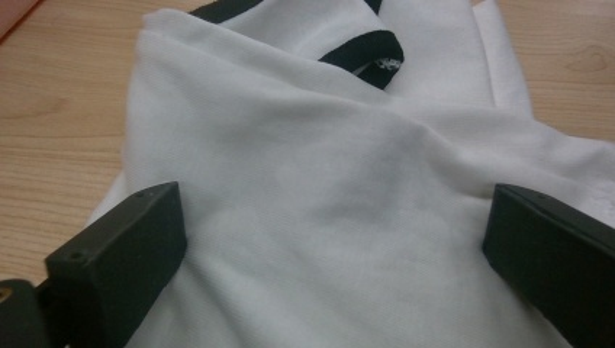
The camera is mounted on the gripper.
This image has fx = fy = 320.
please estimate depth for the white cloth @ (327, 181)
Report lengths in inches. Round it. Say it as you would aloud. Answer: Three inches.
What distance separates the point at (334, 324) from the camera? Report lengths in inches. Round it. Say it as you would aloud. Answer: Three inches.
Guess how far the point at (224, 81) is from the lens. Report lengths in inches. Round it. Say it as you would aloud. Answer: Three inches.
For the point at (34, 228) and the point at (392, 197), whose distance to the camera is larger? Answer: The point at (34, 228).
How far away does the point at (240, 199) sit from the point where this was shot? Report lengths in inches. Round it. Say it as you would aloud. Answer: Three inches.
